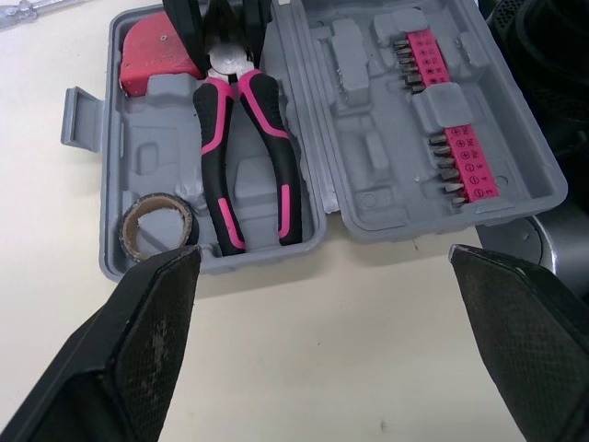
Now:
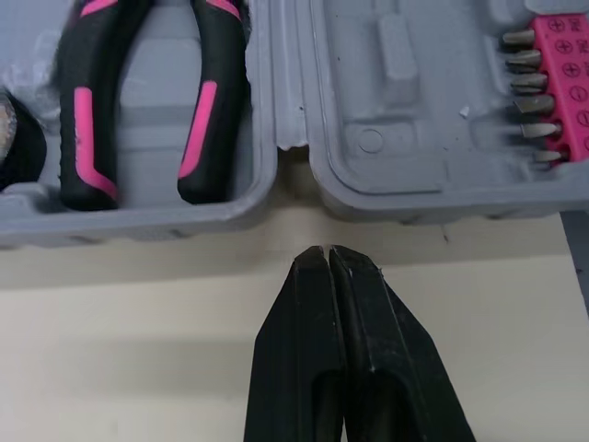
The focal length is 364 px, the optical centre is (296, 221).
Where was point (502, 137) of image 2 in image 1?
[438, 190]
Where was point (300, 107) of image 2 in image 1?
[333, 191]
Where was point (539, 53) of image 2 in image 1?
[449, 147]
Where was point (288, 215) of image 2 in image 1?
[332, 245]
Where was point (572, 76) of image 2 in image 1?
[466, 159]
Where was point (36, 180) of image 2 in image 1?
[200, 242]
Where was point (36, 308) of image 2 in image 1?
[211, 307]
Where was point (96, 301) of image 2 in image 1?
[240, 300]
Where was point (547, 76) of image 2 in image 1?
[454, 159]
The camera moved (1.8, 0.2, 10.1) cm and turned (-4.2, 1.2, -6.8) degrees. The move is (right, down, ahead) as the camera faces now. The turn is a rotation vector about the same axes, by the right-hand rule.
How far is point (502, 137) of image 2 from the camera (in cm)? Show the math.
Same point in image 1: (438, 190)
Lens distortion: small
Corrected for the turn = (438, 190) rotated by (4.2, -1.2, 6.8) degrees = (435, 180)
Shift in x = 435 − 502 = -67 px
Pixels from centre = 435 − 296 = 139 px
Depth = (focal length × move right − pixels from centre × move ahead) ÷ shift = (364 × 1.8 − 139 × 10.1) ÷ (-67) = (655.2 − 1403.9) ÷ (-67) = -748.7 ÷ (-67) = 11.2 cm
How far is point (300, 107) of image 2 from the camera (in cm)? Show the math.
Same point in image 1: (333, 191)
Lens distortion: small
Corrected for the turn = (333, 191) rotated by (4.2, -1.2, 6.8) degrees = (331, 168)
Shift in y = 168 − 107 = 61 px
Pixels from centre = 168 − 221 = -53 px
Depth = (focal length × move down − pixels from centre × move ahead) ÷ shift = (364 × 0.2 − (-53) × 10.1) ÷ 61 = (72.8 − (-535.3)) ÷ 61 = 608.1 ÷ 61 = 10.0 cm
